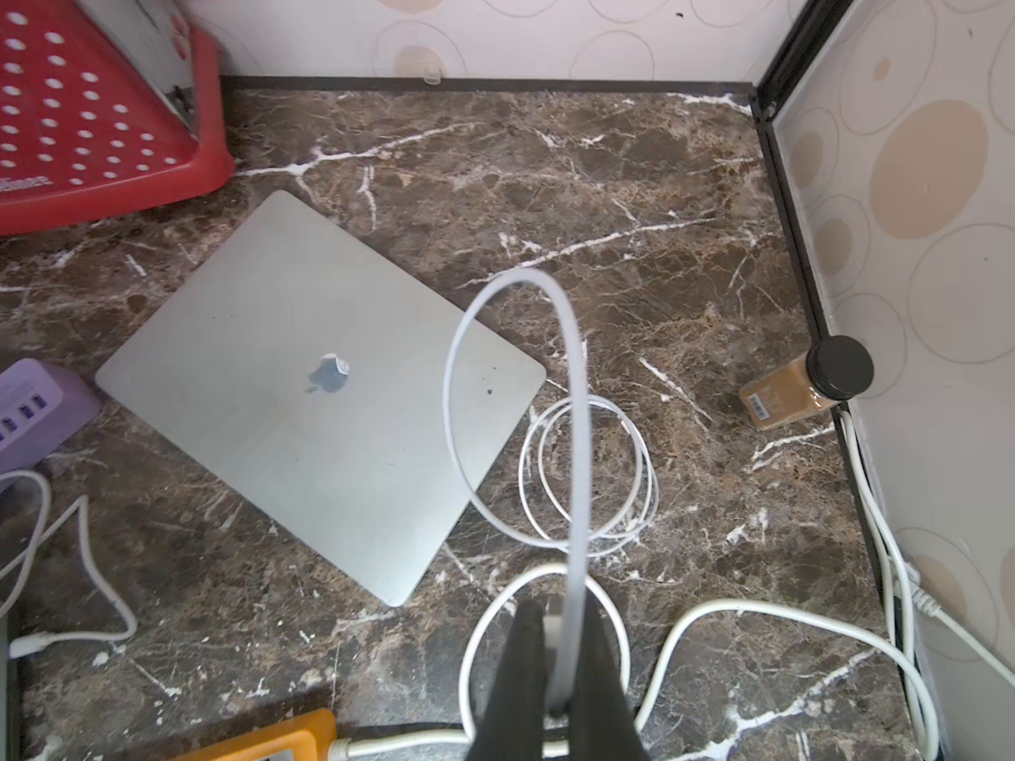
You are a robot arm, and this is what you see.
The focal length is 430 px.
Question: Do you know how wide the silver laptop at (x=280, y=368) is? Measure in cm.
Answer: approximately 29.4 cm

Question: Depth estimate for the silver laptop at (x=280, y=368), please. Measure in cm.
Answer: approximately 35.5 cm

